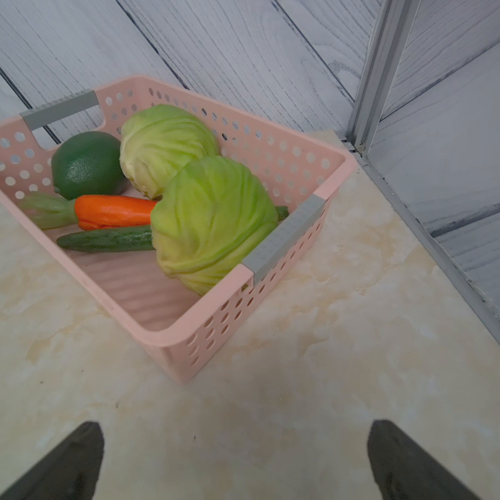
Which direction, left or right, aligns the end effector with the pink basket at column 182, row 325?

Left.

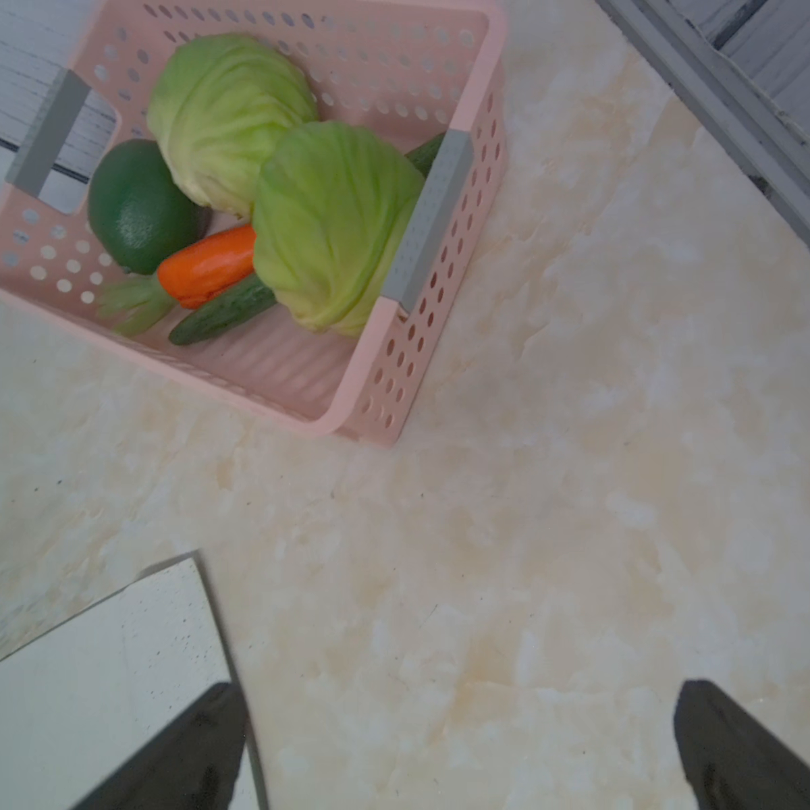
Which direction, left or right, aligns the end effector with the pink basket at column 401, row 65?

Left.

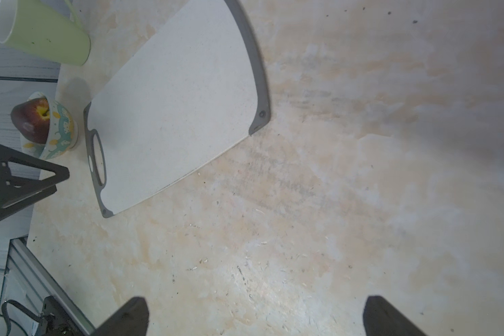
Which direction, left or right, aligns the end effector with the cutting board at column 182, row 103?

Left.

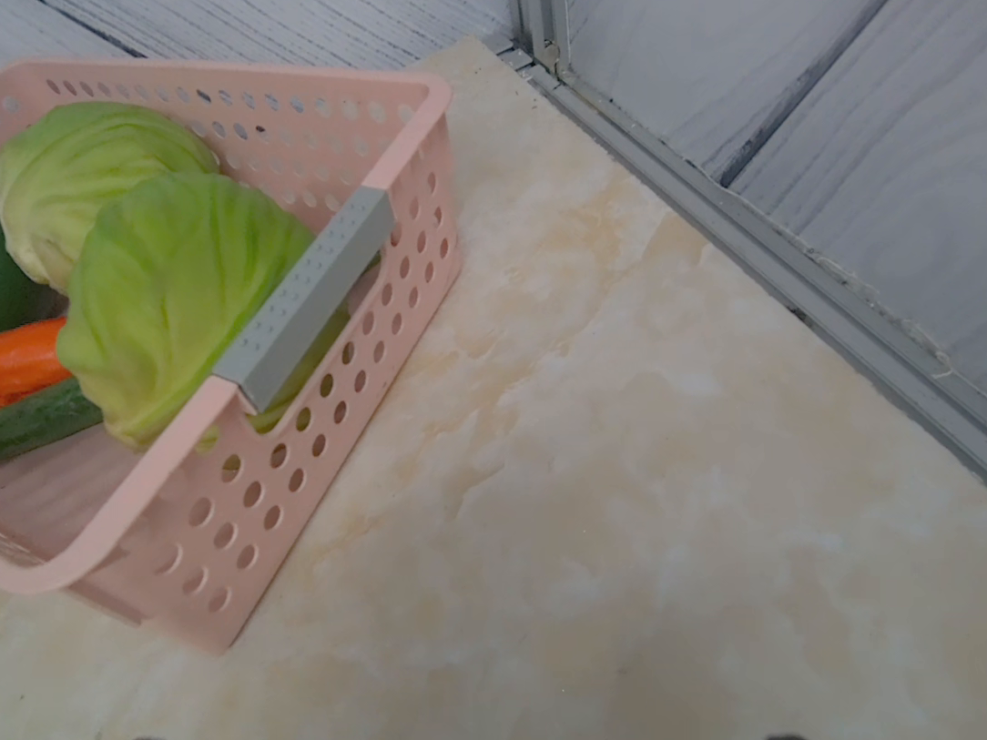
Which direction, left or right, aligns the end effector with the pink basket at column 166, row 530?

Left.

